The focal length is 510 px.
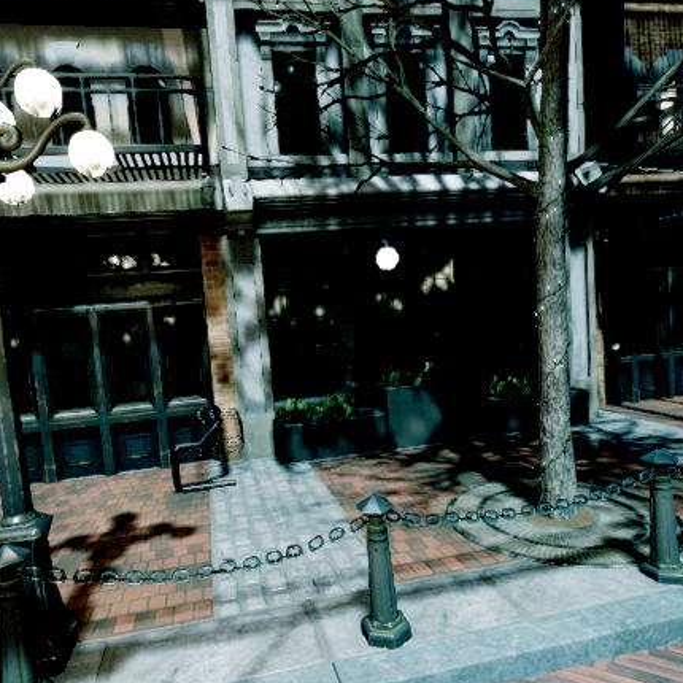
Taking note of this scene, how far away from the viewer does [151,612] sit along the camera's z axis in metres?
3.38

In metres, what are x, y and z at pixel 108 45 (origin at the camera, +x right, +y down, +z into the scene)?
(-3.10, -3.90, 6.59)

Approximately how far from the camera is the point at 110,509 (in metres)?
5.37

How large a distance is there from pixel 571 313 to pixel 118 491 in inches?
270

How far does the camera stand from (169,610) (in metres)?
3.39

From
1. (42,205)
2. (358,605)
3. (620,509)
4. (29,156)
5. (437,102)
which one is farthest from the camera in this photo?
(437,102)

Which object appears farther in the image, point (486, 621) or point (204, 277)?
point (204, 277)

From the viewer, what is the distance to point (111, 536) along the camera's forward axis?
4661mm

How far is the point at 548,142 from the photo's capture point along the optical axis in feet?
13.9

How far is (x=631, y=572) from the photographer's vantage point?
3.62 meters

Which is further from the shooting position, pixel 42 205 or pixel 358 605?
pixel 42 205

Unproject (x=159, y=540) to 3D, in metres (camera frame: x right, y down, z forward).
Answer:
(-1.69, 1.84, 4.51)

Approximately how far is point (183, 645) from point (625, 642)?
258 centimetres

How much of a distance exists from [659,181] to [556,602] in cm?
797

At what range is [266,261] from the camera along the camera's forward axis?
703cm

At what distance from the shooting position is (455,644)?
290 centimetres

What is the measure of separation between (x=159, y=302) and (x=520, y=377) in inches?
219

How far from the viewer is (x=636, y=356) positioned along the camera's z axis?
903cm

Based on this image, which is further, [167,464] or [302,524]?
[167,464]

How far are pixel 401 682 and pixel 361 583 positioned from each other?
981 millimetres

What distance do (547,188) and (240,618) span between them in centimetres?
400

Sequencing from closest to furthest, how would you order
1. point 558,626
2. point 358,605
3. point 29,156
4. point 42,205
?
point 29,156, point 558,626, point 358,605, point 42,205

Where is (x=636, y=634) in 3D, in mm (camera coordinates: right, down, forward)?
(1676, 1689, 3017)
